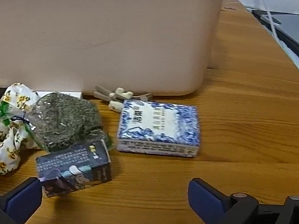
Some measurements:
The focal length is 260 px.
1. the blue-and-white patterned box at pixel (160, 129) how wide
Measure in inches.
Around 2.5 inches.
